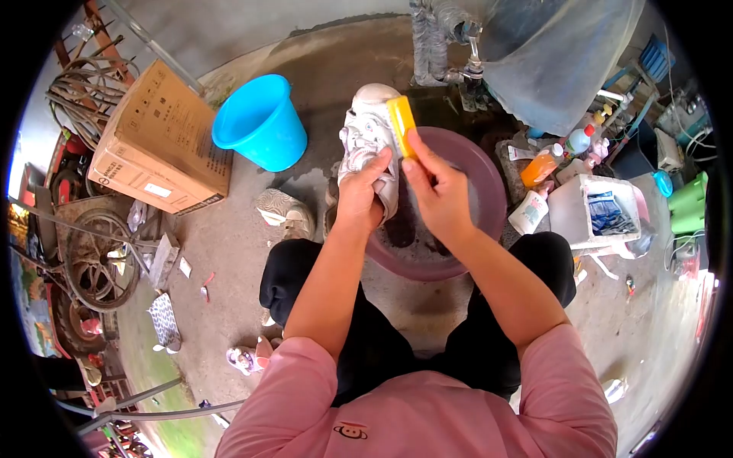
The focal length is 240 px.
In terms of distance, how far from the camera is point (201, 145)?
0.799m

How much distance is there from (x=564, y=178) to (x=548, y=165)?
16.3 cm

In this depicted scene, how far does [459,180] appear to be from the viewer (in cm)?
23.3

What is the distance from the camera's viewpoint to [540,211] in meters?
0.500

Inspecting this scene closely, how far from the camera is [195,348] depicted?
2.680 ft

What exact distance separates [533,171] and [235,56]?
6.483ft

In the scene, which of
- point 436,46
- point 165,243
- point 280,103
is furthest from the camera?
point 165,243

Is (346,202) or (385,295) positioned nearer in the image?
(346,202)

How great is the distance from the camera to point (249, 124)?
26.90 inches

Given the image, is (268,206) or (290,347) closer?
(290,347)

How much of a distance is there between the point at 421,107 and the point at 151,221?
5.771 feet

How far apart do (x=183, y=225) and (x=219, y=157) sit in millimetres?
455

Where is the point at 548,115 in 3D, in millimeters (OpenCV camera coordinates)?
(482, -280, 431)

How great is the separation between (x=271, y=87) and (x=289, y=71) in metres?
0.590

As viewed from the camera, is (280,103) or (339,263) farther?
(280,103)

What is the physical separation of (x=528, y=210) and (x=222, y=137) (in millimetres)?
1013

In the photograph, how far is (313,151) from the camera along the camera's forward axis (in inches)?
36.15

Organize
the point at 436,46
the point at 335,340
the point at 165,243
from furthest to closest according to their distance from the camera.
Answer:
the point at 165,243
the point at 436,46
the point at 335,340

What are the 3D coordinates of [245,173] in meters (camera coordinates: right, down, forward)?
(-0.575, -0.231, 0.993)

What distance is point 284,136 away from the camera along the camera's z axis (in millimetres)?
754

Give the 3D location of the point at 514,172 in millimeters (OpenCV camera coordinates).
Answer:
(422, -139, 560)

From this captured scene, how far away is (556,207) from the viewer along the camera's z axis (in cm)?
48.7

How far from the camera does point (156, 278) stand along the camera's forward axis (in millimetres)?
897
